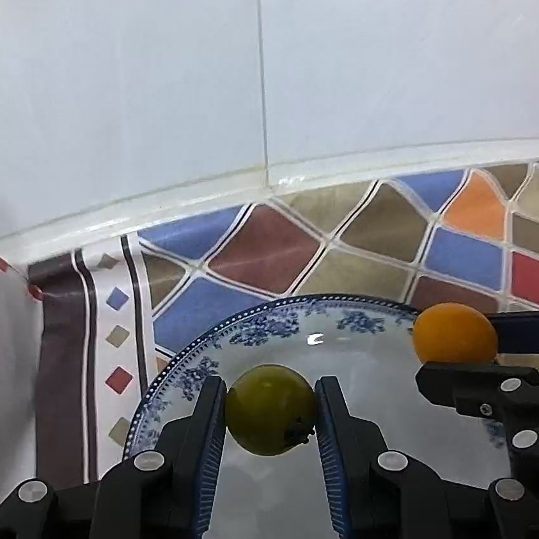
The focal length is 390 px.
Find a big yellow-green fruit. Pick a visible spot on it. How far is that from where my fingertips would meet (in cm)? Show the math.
Where the fingertips would meet: pixel (269, 390), depth ≈ 13.1 cm
Big yellow-green fruit: pixel (268, 406), depth ≈ 10.6 cm
Ahead = object depth - fingertip depth = 10.6 - 13.1 = -2.5 cm
Right of the fingertips ≈ 0.0 cm
Down from the fingertips ≈ -0.2 cm
Straight-line distance = √(ahead² + right² + down²) = √((-2.5)² + 0.0² + (-0.2)²) = 2.5 cm
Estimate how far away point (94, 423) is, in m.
0.21
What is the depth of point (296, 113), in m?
0.28
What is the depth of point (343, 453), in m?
0.08
